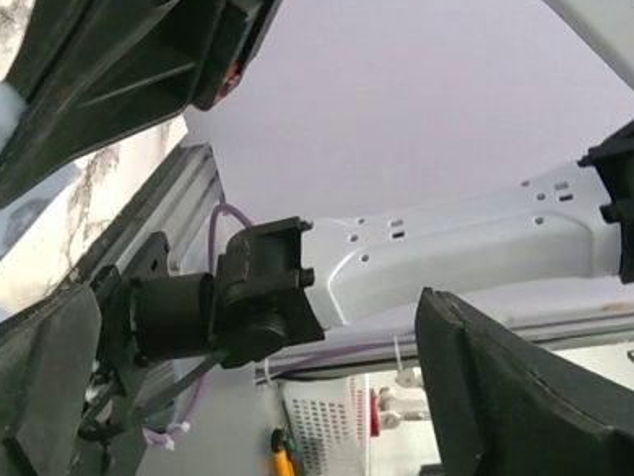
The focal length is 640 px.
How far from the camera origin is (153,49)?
20.7 cm

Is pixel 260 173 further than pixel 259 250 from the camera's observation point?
Yes

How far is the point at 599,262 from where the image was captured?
0.388 meters

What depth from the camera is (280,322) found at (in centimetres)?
42.2

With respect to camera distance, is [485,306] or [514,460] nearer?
[514,460]

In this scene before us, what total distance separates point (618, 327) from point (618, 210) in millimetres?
458

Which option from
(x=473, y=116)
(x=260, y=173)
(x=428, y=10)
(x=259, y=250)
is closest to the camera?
(x=259, y=250)

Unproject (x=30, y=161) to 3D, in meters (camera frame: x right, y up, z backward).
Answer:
(-0.085, 0.023, -0.184)

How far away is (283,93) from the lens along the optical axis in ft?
2.315

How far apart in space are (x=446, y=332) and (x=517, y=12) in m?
0.601

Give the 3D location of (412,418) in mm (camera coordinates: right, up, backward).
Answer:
(217, -414, -1486)

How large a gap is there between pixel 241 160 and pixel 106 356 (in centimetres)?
37.2

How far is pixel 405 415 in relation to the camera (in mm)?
1481

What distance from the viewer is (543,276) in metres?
0.403

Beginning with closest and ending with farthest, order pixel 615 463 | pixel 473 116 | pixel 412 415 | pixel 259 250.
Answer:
1. pixel 615 463
2. pixel 259 250
3. pixel 473 116
4. pixel 412 415

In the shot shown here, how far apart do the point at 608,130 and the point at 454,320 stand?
653 millimetres

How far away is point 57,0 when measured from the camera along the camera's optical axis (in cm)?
17.3

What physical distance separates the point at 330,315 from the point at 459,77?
0.372 meters

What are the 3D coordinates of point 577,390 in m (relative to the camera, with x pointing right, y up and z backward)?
(0.036, -0.021, -0.090)

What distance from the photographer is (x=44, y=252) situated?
37.8 cm

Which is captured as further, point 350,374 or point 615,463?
point 350,374

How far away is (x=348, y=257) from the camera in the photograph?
0.417 metres

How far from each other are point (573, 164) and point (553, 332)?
0.427 meters
